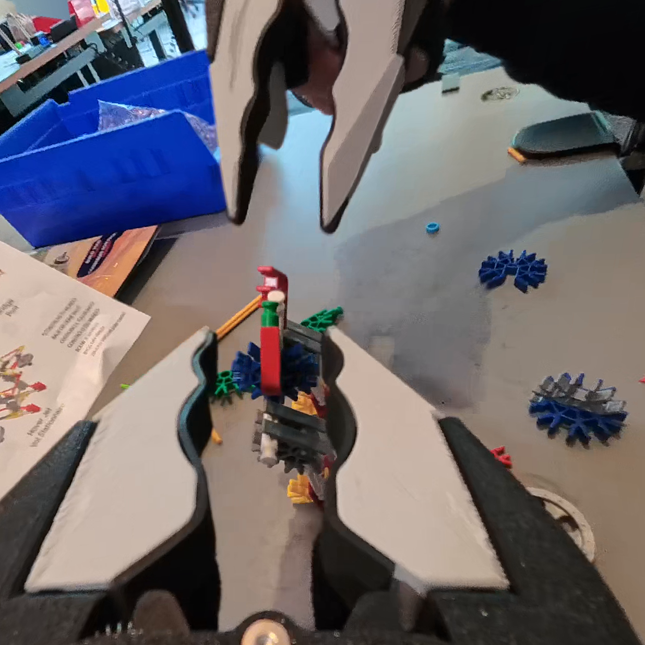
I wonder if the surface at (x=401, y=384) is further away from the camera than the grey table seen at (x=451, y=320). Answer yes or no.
no
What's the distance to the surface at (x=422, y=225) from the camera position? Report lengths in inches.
approximately 14.1 in
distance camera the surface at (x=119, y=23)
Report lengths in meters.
approximately 2.642 m
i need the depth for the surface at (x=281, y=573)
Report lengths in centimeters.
approximately 18.0 cm
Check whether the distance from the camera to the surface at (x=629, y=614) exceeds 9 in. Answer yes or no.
no
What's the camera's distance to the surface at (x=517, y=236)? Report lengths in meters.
approximately 0.325 m
